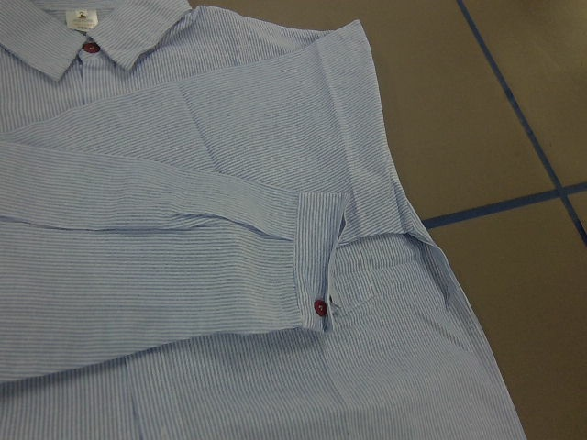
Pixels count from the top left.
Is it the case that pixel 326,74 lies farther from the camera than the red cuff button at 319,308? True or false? True
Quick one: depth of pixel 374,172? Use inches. Estimated at 15.9 in.
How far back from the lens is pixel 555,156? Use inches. 19.0 in from the camera.
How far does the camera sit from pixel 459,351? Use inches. About 14.1 in from the camera.
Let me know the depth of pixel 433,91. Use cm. Looks like 46.9 cm.
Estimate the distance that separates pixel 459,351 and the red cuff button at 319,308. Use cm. I get 13.0 cm.
